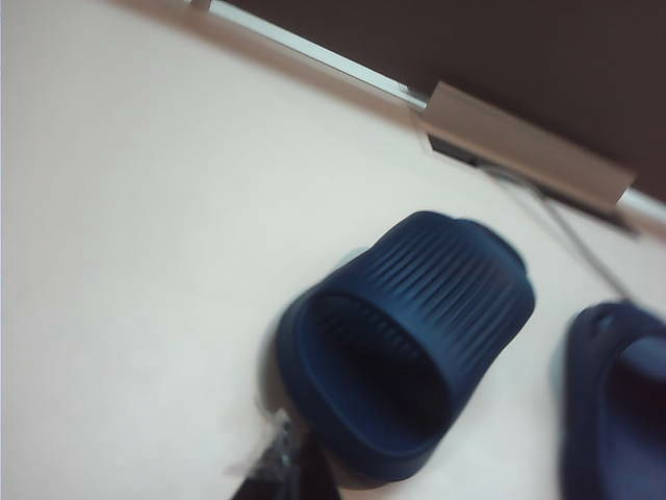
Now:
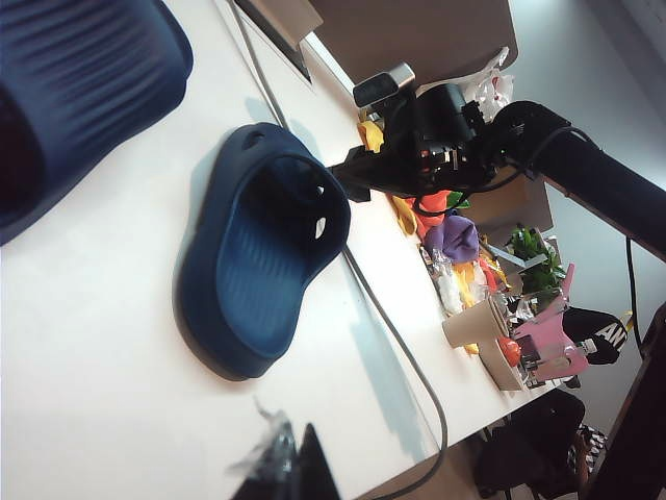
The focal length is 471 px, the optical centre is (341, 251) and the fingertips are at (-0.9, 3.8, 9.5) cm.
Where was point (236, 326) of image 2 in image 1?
out of view
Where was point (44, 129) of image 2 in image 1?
[446, 367]
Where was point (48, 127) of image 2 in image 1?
[448, 364]
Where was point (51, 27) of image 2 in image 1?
[437, 289]
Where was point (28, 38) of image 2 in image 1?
[425, 301]
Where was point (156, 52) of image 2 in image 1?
[508, 283]
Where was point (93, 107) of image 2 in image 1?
[473, 341]
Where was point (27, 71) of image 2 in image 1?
[430, 325]
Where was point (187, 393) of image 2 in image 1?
out of view
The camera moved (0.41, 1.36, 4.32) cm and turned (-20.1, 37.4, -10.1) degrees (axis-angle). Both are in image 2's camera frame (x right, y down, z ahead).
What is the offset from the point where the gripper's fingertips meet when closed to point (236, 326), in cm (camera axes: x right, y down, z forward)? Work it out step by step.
Same point in image 1: out of view, so can't triangulate
Estimated depth ≈ 27.5 cm
Right of the camera = (x - centre x) * depth / focal length = (236 - 341) * 27.5 / 471 = -6.1 cm
Down from the camera = (y - centre y) * depth / focal length = (326 - 251) * 27.5 / 471 = 4.4 cm
From the fingertips = (right, down, depth) - fingertips = (-6.1, 4.4, 27.5) - (-0.9, 3.8, 9.5) = (-5.2, 0.6, 18.0) cm
Would the fingertips close on that exact spot? no
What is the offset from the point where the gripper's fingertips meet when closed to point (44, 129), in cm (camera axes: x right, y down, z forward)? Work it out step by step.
Same point in image 1: (446, 367)
Lens distortion: small
With the camera's turn undone = (446, 367) rotated by (20.1, -37.4, 10.1) degrees = (114, 184)
Parallax in x = 114 - 44 = 70 px
Pixels from centre = 114 - 341 = -227 px
Depth = (focal length * move right - pixels from centre * move ahead) / parallax = (471 * 0.41 - (-227) * 4.32) / 70 = (193.11 - (-980.64)) / 70 = 1173.75 / 70 = 16.8 cm
Right of the camera = (x - centre x) * depth / focal length = (44 - 341) * 16.8 / 471 = -10.6 cm
Down from the camera = (y - centre y) * depth / focal length = (129 - 251) * 16.8 / 471 = -4.4 cm
From the fingertips = (right, down, depth) - fingertips = (-10.6, -4.4, 16.8) - (-0.9, 3.8, 9.5) = (-9.7, -8.2, 7.3) cm
Would the fingertips close on that exact spot? no
